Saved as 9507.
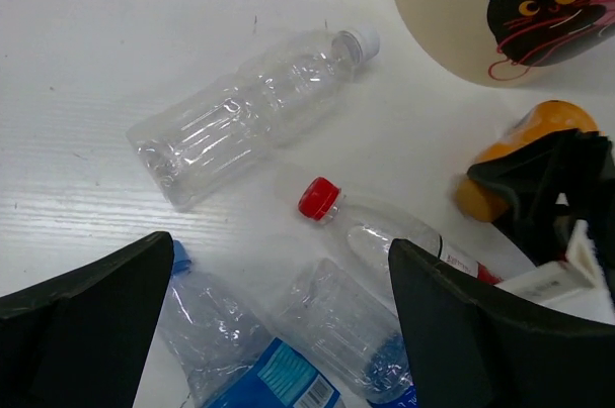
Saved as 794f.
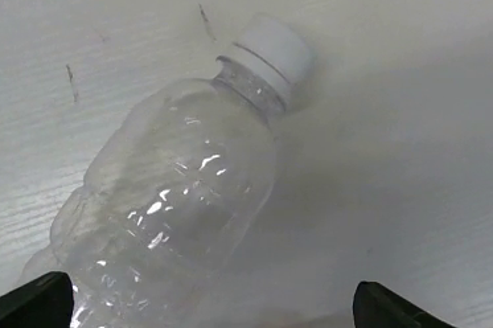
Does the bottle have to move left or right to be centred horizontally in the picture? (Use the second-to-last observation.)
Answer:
right
